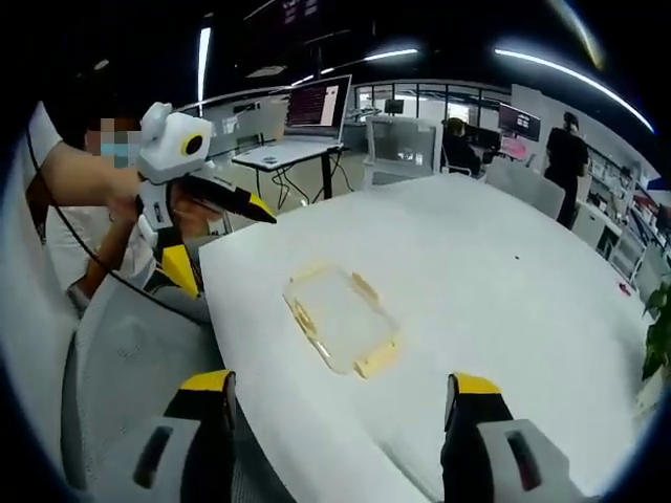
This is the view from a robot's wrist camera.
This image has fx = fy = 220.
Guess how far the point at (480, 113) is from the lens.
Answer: 275.5 cm
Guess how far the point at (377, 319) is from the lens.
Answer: 29.7 cm
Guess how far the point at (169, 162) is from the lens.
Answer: 15.0 cm
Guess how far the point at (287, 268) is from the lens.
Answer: 38.9 cm
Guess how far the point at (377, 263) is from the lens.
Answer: 39.4 cm
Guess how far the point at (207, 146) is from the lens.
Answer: 18.0 cm
